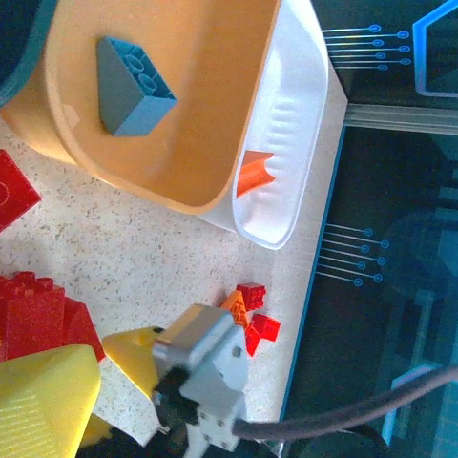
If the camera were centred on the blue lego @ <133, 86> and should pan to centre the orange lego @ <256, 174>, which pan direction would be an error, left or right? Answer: left
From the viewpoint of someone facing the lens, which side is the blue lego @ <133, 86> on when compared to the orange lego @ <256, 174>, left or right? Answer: right
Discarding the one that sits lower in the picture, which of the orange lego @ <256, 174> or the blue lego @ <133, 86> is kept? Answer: the blue lego
